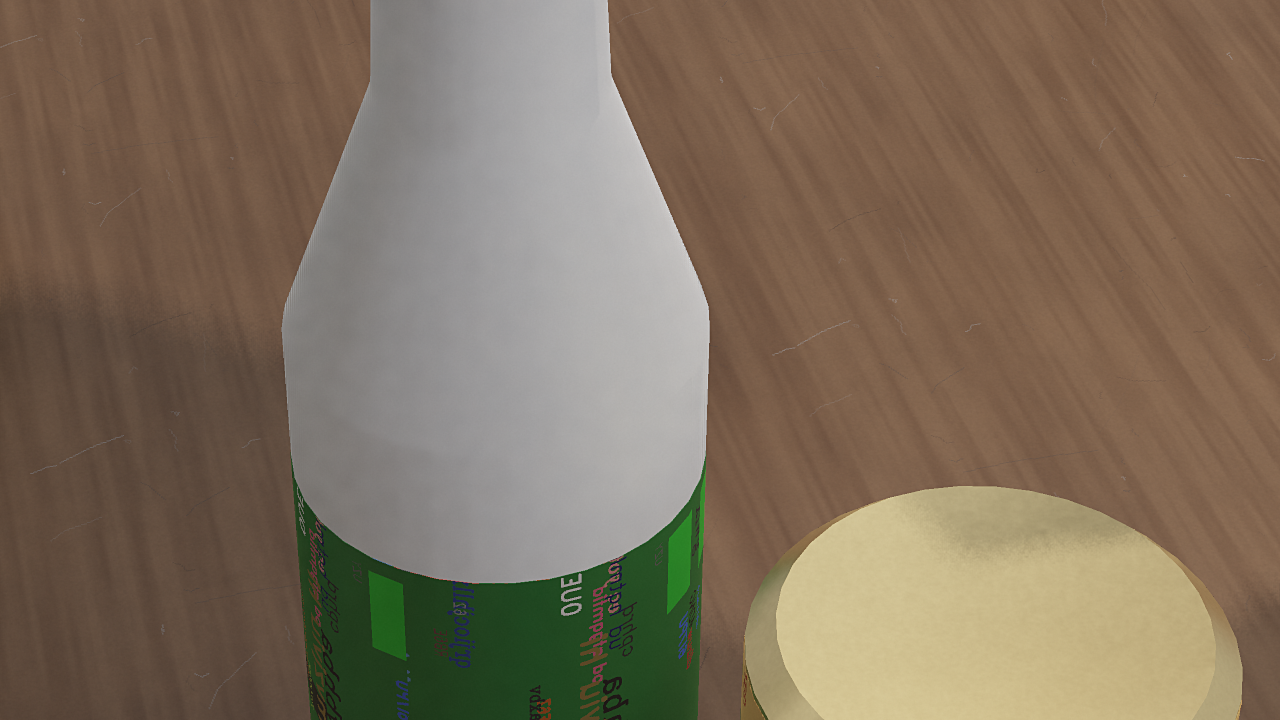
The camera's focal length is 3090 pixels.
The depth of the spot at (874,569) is 418 millimetres.
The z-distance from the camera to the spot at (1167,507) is 614 millimetres.
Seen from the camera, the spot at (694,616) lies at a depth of 458 millimetres.
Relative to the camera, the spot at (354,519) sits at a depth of 427 millimetres.
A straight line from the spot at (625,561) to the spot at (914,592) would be 42 millimetres long.
